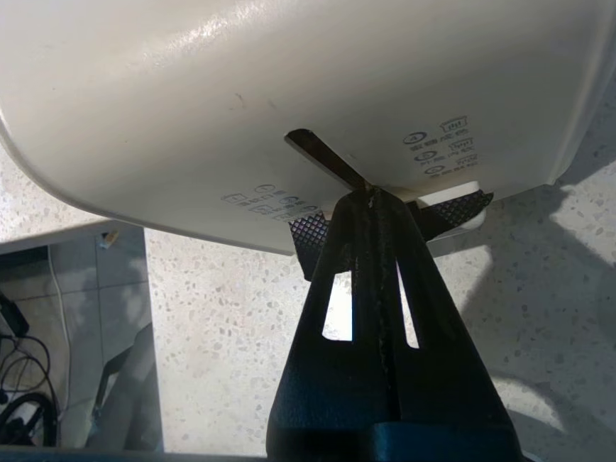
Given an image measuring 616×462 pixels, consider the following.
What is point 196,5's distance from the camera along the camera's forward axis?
74 mm

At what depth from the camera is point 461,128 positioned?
0.096m

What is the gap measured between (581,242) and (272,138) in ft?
0.549

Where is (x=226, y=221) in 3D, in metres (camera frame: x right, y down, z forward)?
(-0.022, -0.003, 0.129)

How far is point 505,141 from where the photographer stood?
0.105m

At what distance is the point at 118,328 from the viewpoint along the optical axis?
4.549ft

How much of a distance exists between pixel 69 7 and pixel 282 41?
0.040 m

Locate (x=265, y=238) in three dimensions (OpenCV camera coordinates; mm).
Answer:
(-14, 2, 153)

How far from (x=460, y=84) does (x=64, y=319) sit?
1.629 m

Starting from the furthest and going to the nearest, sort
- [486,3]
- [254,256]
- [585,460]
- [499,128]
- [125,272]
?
1. [125,272]
2. [254,256]
3. [585,460]
4. [499,128]
5. [486,3]

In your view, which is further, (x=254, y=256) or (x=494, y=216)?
(x=254, y=256)

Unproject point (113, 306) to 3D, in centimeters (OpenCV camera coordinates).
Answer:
(-58.1, 22.7, 139.9)

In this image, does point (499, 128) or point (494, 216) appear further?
point (494, 216)

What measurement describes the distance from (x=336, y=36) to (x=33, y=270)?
1.731 metres

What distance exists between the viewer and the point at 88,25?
0.264 feet

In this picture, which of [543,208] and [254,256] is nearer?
[543,208]

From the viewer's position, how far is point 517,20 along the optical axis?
68 millimetres

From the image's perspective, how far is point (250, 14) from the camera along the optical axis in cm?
7.2

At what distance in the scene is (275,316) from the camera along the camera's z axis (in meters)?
0.250

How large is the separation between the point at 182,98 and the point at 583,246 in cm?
18.5

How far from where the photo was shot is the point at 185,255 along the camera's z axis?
10.71 inches

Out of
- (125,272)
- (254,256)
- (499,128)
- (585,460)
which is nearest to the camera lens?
(499,128)

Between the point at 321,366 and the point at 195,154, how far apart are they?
47mm
